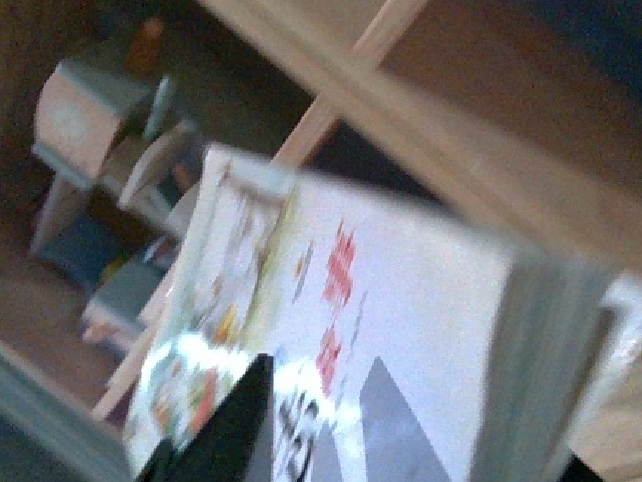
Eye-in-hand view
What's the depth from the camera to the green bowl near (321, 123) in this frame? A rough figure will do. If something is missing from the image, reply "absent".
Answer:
absent
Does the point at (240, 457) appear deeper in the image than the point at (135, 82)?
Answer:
no
